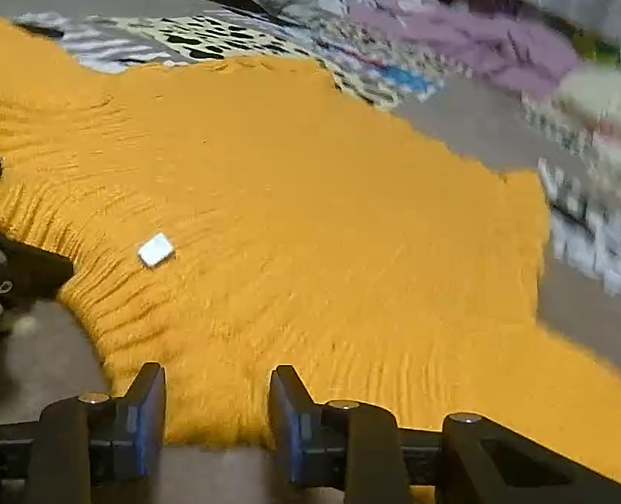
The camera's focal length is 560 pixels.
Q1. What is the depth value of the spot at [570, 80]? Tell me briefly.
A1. Somewhere near 45.0 in.

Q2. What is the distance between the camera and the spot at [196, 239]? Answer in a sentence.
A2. I'd estimate 8.2 in.

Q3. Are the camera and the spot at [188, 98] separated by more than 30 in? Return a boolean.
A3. false

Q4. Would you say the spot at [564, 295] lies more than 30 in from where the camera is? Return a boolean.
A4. false

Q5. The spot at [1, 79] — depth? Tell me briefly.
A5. Somewhere near 10.5 in.

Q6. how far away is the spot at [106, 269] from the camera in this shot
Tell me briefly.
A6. Looks like 7.0 in.

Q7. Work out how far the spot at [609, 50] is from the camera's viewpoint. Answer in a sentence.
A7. I'd say 59.6 in.

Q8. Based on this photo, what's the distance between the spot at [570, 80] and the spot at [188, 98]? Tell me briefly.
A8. ~43.2 in

